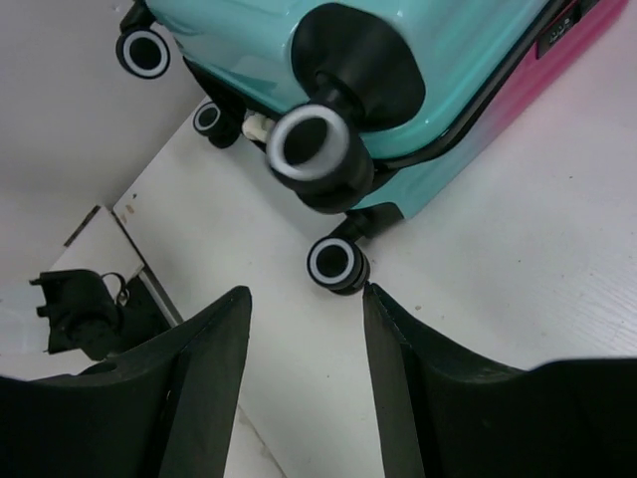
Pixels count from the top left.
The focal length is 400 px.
| camera-to-luggage seen at x=428, y=70 distance | 24.4 cm. |
| the wheel seen at x=335, y=263 distance from viewpoint | 38.2 cm. |
| the surface at x=353, y=28 depth from viewpoint | 22.5 cm. |
